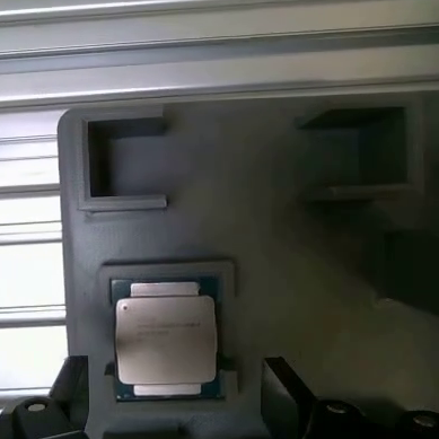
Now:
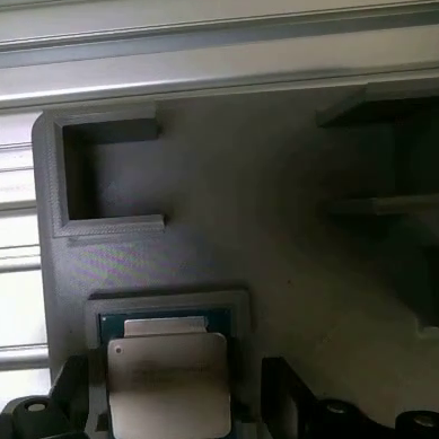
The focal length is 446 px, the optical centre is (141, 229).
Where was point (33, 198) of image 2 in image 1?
[57, 181]
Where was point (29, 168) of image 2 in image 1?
[54, 156]
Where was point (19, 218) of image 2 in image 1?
[44, 198]
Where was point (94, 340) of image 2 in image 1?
[105, 300]
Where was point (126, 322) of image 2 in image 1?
[133, 285]
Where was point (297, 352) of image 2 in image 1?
[274, 317]
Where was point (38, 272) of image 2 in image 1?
[60, 244]
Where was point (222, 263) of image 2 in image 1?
[213, 240]
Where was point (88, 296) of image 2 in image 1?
[101, 263]
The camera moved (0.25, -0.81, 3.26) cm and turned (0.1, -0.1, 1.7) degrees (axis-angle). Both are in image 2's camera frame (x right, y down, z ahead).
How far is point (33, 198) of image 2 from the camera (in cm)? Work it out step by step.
Match in image 1: (57, 181)
Lens distortion: small
Without the rotation = (57, 181) rotated by (-0.1, 0.1, -1.7) degrees = (56, 184)
Parallax in x = 56 - 33 = 23 px
Pixels from centre = 56 - 141 = -85 px
Depth = (focal length * move right - pixels from centre * move ahead) / parallax = (446 * 0.25 - (-85) * 3.26) / 23 = (111.5 - (-277.1)) / 23 = 388.6 / 23 = 16.9 cm
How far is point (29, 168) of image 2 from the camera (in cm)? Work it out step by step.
Match in image 1: (54, 156)
Lens distortion: small
Without the rotation = (54, 156) rotated by (-0.1, 0.1, -1.7) degrees = (53, 159)
Parallax in x = 53 - 29 = 24 px
Pixels from centre = 53 - 141 = -88 px
Depth = (focal length * move right - pixels from centre * move ahead) / parallax = (446 * 0.25 - (-88) * 3.26) / 24 = (111.5 - (-286.88)) / 24 = 398.38 / 24 = 16.6 cm
